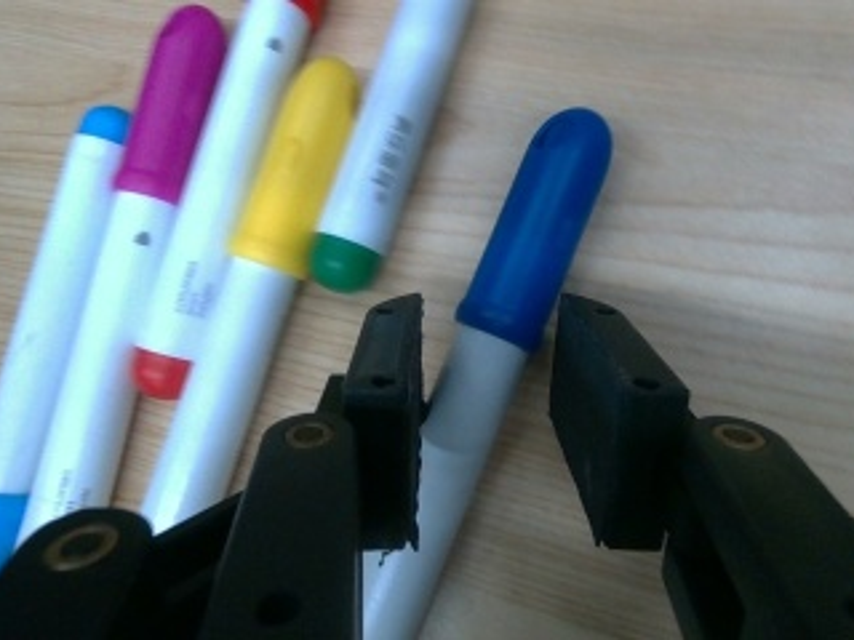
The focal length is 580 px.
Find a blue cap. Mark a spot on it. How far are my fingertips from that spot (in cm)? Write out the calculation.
Where the fingertips would meet: pixel (477, 353), depth ≈ 11.2 cm
Blue cap: pixel (556, 188), depth ≈ 10.9 cm
Forward = object depth − fingertip depth = 10.9 − 11.2 = -0.3 cm
Right of the fingertips ≈ 1.5 cm
Down from the fingertips ≈ -3.1 cm
Total distance = √(forward² + right² + down²) = √((-0.3)² + 1.5² + (-3.1)²) = 3.5 cm
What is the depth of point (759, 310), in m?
0.11
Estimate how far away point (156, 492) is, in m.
0.12
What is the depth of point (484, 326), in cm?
10.9
